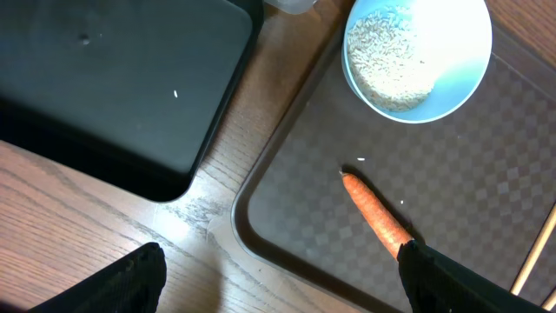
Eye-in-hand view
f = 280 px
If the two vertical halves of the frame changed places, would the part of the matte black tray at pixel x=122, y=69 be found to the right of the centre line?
Yes
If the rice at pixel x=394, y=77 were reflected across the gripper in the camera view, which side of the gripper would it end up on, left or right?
Left
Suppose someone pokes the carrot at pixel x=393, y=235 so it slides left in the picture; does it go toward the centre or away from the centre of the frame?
Toward the centre
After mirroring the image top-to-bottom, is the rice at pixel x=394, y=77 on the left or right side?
Right
